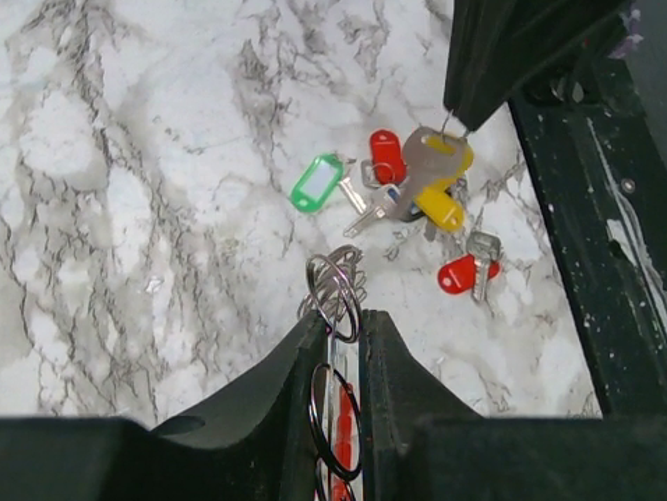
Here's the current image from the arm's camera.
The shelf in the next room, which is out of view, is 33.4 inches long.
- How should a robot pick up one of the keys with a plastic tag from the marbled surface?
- Grip it gently by its plastic tag and lift slowly so it doesn't snag on the other keys.
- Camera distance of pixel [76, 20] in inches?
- Approx. 16.0 inches.
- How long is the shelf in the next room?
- The shelf in the next room is 33.4 inches long.
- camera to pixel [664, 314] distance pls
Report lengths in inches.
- Approx. 14.9 inches.
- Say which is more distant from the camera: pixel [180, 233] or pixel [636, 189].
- Pixel [636, 189].
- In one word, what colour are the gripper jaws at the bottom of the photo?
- Black
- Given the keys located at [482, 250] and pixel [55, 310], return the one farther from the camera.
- The keys located at [482, 250].
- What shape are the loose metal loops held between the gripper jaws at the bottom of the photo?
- Round rings
